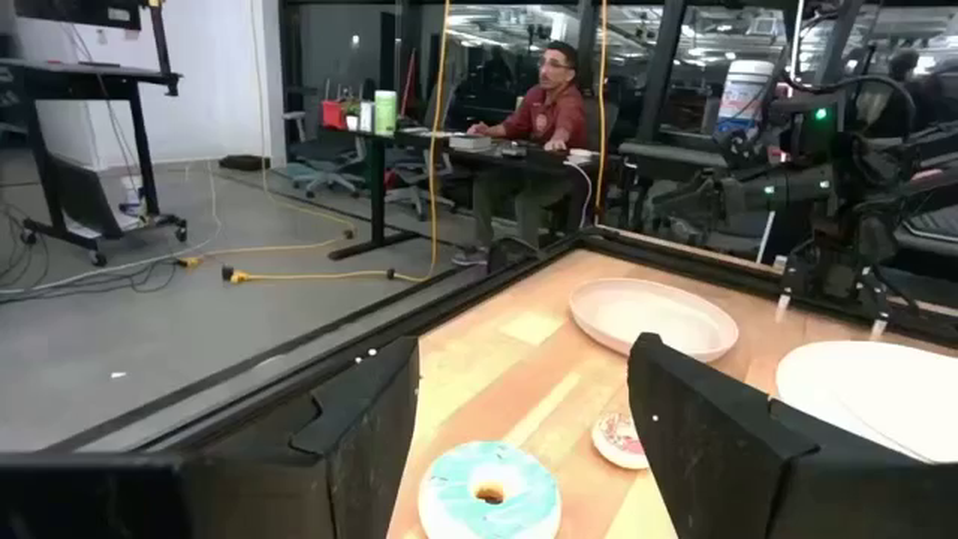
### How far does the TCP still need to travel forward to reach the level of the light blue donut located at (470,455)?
6.0 inches.

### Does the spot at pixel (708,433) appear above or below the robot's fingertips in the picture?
Below.

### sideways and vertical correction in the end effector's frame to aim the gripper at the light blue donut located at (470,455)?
Left by 0.7 inches, then down by 6.2 inches.

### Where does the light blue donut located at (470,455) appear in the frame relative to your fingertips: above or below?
Below.

